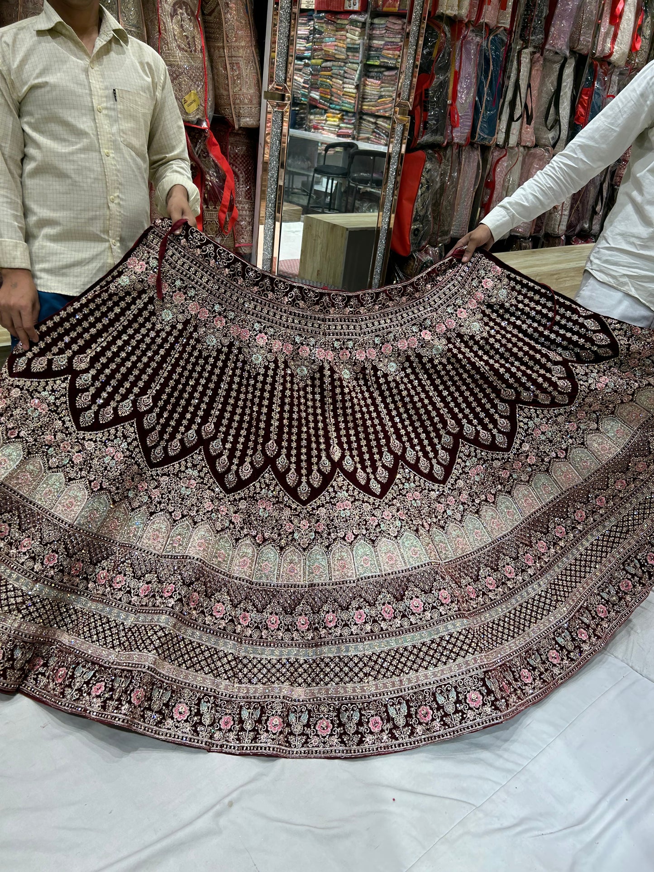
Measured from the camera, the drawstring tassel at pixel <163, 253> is 1.83 m away.
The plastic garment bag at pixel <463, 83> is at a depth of 3.13 m.
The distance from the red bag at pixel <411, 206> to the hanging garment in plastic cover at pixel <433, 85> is 0.49 m.
